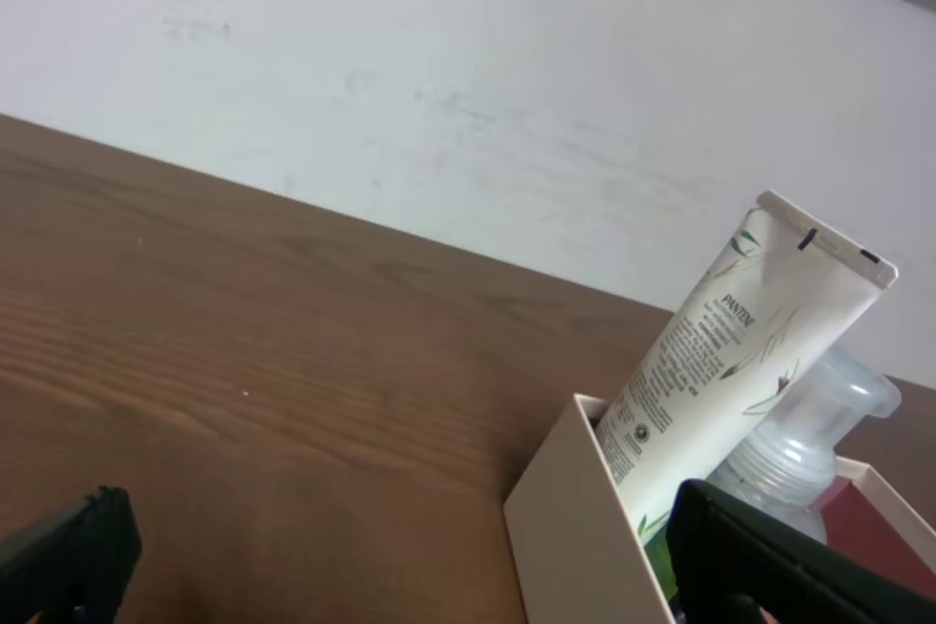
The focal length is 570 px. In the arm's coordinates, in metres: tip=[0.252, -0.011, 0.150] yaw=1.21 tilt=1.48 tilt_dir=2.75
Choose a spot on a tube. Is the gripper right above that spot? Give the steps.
Tube: at (791, 283)
Spot straight below the gripper: below the image
Error right in the image ≈ 0.146 m
Error up in the image ≈ 0.117 m
Image right, in the arm's axes = (cos(yaw), sin(yaw)) = (cos(1.21), sin(1.21)) = (0.353, 0.936)
Image up, in the arm's axes = (-sin(yaw), cos(yaw)) = (-0.936, 0.353)
Move = error right × image right + error up × image up = 0.146 × (0.353, 0.936) + 0.117 × (-0.936, 0.353) = (-0.058, 0.178) m
New position = tip + move = (0.252, -0.011) + (-0.058, 0.178) = (0.194, 0.167) m
Length of the move = √((-0.058)² + 0.178²) = 0.187 m
Lined up (within 0.02 m)? 0.187 ≥ 0.02, so no
